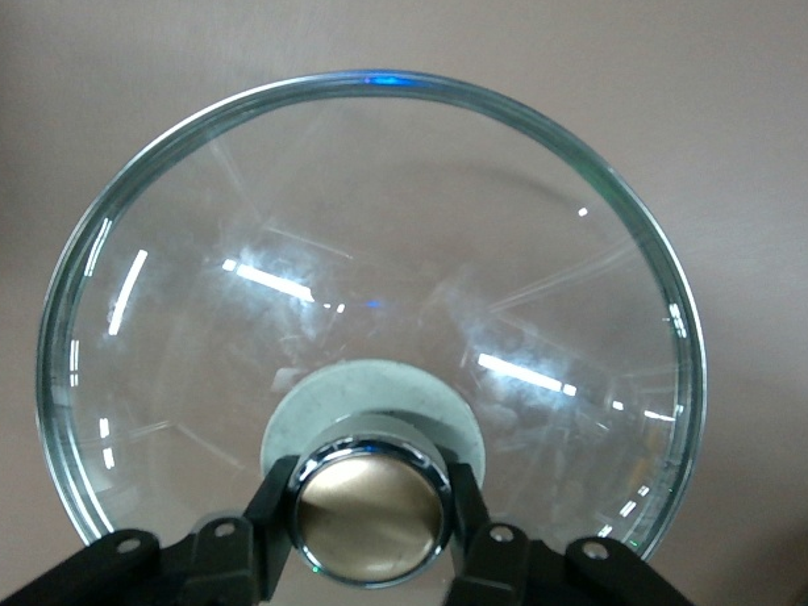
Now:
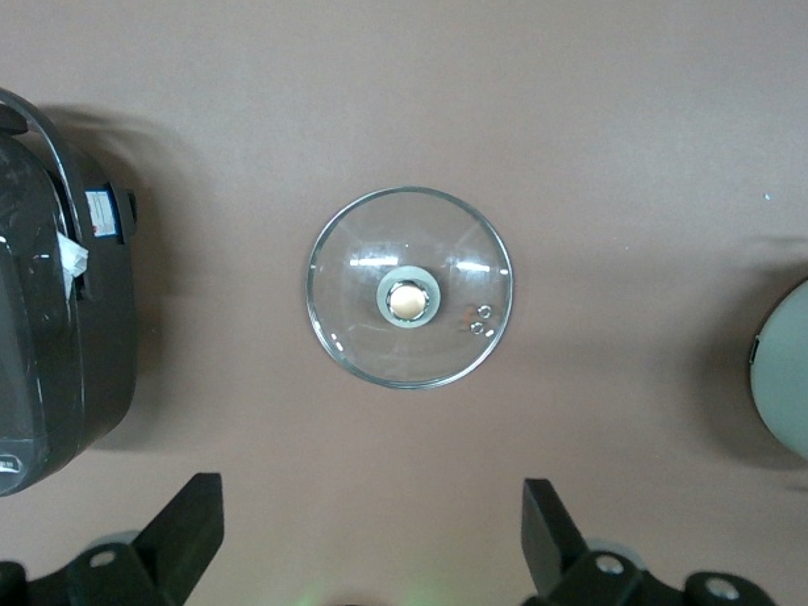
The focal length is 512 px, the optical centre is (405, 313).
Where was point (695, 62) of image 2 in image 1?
out of view
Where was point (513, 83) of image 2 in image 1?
[616, 42]
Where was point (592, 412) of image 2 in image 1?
hidden
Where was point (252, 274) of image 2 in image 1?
[55, 215]
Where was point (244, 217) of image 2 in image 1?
[63, 111]
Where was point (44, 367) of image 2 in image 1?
out of view
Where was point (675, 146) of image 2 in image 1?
out of view
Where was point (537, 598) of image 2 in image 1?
on the gripper
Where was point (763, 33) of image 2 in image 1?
out of view
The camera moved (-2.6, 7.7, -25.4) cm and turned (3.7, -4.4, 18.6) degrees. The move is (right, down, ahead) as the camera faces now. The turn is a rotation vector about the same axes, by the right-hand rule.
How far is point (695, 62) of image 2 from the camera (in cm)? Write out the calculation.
Same point in image 1: out of view, so can't triangulate
Estimated depth ≈ 53.6 cm
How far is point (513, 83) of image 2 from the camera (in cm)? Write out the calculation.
Same point in image 1: (616, 42)
Lens distortion: small
Corrected for the turn = (616, 42) rotated by (-3.7, 4.4, -18.6) degrees = (561, 18)
Shift in y = 18 - 83 = -65 px
Pixels from centre = 18 - 313 = -295 px
Depth = (focal length * move down - pixels from centre * move ahead) / shift = (512 * 7.7 - (-295) * (-25.4)) / (-65) = (3942.4 - 7493) / (-65) = -3550.6 / (-65) = 54.6 cm
